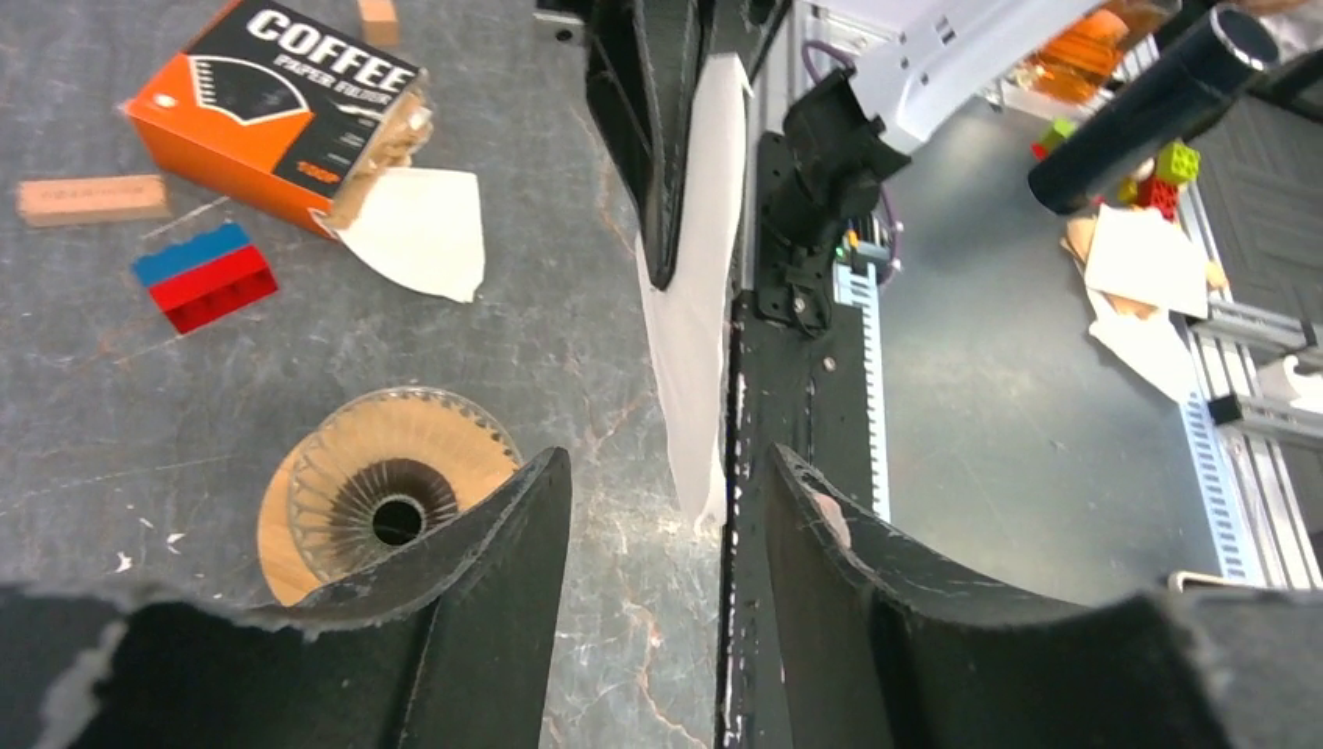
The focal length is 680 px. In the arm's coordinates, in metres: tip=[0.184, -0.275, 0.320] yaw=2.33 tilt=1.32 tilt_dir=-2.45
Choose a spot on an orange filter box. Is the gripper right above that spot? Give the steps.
Orange filter box: pixel (264, 116)
Spot straight below the gripper: (545, 606)
Error right in the image ≈ -0.206 m
Error up in the image ≈ 0.291 m
Image right, in the arm's axes = (cos(yaw), sin(yaw)) = (cos(2.33), sin(2.33)) = (-0.688, 0.725)
Image up, in the arm's axes = (-sin(yaw), cos(yaw)) = (-0.725, -0.688)
Move = error right × image right + error up × image up = -0.206 × (-0.688, 0.725) + 0.291 × (-0.725, -0.688) = (-0.069, -0.350) m
Target = tip + move = (0.184, -0.275) + (-0.069, -0.350) = (0.115, -0.625) m
Distance to move = √((-0.069)² + (-0.350)²) = 0.357 m
Lined up (within 0.02 m)? 0.357 ≥ 0.02, so no
